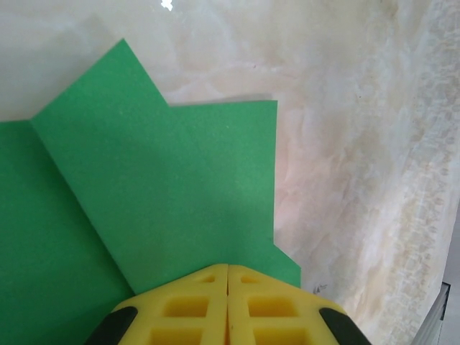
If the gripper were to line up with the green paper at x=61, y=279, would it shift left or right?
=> left
